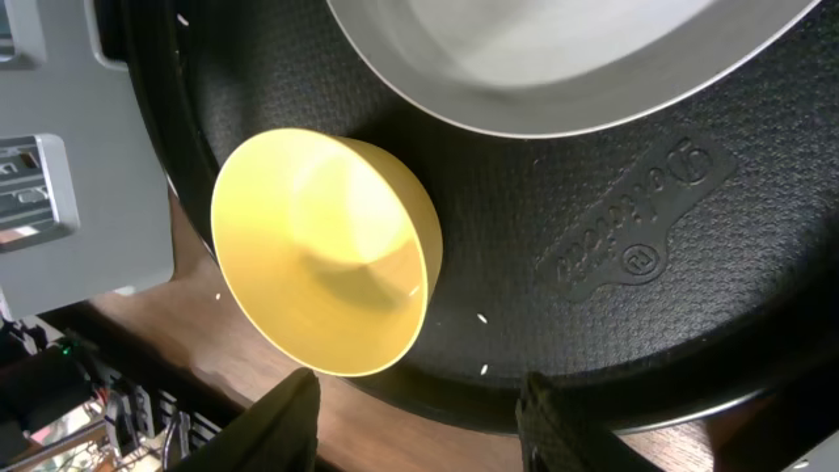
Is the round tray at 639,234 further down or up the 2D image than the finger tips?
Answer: up
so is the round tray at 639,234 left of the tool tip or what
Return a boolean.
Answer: false
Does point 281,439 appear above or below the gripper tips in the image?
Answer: below
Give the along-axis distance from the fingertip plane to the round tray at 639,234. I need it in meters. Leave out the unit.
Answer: 0.087
